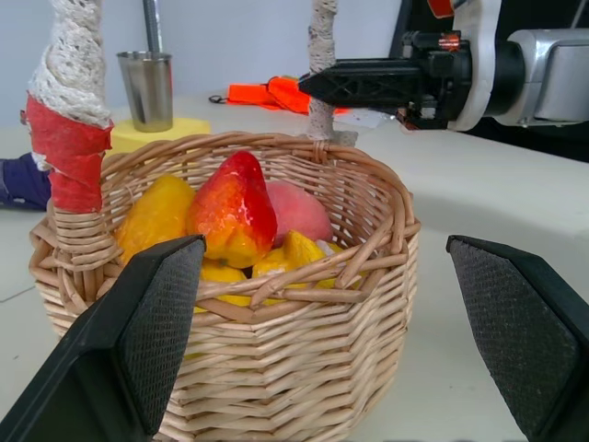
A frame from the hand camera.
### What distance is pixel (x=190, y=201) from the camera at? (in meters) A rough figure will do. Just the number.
0.24

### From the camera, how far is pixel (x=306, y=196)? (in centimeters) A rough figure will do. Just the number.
27

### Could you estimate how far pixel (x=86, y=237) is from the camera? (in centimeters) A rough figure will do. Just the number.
12

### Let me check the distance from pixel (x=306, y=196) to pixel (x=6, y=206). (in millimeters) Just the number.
310

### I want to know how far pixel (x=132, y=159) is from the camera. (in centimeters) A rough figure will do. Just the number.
24

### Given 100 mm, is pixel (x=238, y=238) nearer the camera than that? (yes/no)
No

